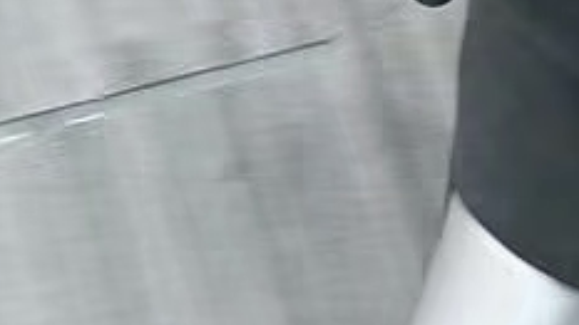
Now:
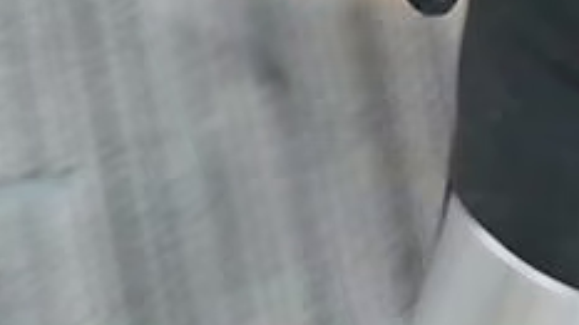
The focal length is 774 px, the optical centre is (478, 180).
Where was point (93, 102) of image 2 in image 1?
out of view
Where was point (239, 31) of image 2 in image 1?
out of view
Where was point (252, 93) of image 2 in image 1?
out of view
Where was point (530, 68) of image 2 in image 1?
on the gripper
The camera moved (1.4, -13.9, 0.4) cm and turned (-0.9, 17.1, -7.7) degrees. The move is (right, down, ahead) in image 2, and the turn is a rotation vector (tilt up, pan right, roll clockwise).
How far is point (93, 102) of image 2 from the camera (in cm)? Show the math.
In image 1: out of view, so can't triangulate
Depth: about 55.3 cm
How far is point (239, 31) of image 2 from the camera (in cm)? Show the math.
In image 1: out of view, so can't triangulate
Depth: about 59.9 cm
